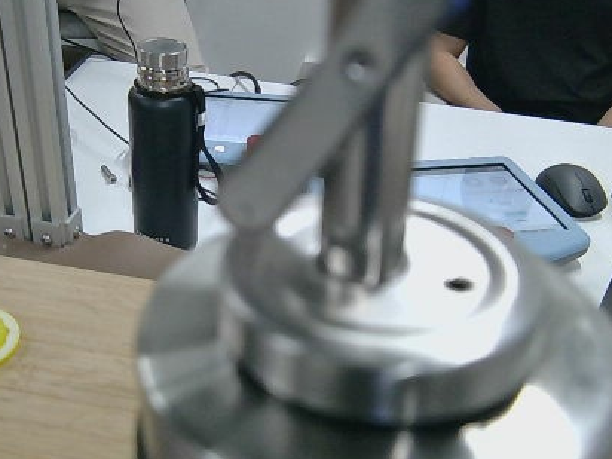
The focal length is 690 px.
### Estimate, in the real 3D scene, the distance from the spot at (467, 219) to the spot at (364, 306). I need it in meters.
0.043 m.

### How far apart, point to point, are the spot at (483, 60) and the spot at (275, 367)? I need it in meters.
1.499 m.

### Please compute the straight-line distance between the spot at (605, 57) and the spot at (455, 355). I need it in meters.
1.457 m.

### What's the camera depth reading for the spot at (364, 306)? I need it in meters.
0.147 m.

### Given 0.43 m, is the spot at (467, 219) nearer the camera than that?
Yes.

